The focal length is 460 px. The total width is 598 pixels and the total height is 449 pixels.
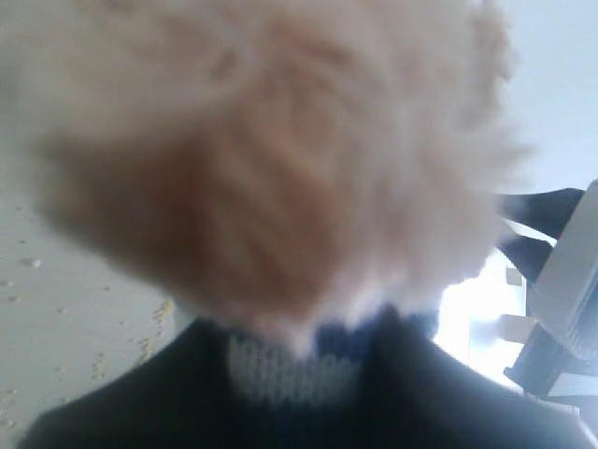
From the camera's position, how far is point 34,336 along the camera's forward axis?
166mm

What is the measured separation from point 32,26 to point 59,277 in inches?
3.58

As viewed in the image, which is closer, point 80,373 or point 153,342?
point 80,373

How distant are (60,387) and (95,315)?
0.028m

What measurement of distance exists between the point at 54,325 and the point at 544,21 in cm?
74.7

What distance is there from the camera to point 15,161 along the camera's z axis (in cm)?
16.1

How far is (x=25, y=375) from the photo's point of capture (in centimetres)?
16.3

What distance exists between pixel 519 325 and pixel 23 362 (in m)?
1.483

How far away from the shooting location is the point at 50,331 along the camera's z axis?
0.171 meters

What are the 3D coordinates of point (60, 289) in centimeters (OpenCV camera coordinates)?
(-8.9, 3.2, 17.4)

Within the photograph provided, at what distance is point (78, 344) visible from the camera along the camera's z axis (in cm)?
18.0

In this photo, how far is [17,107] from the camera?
0.528 feet

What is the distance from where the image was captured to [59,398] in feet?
0.571

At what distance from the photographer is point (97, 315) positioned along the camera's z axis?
0.187 metres

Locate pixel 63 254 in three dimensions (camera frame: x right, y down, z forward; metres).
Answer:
(-0.088, 0.019, 0.175)

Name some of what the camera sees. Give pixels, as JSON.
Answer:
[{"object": "shirt", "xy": [289, 368]}]

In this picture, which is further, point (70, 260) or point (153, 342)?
point (153, 342)
